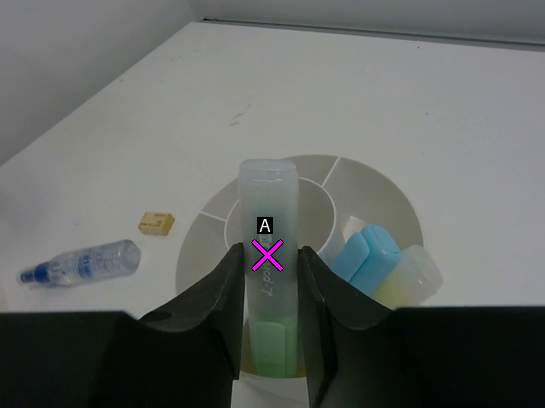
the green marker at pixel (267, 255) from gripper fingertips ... 1.4 cm
